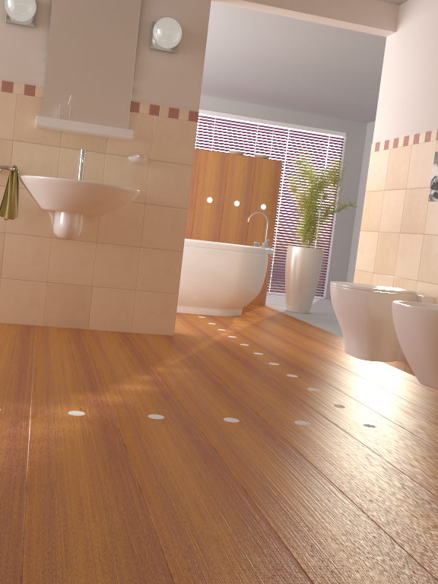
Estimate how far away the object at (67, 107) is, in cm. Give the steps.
Edge pixels: (71, 94), (68, 120)
True size ~ 14.8 cm
Apparent size = sqrt((71 - 68)**2 + (120 - 94)**2) = 26 px
Focal length ~ 670 px
Depth = focal length * true size / apparent size = 670 * 14.8 / 26 = 381.4 cm
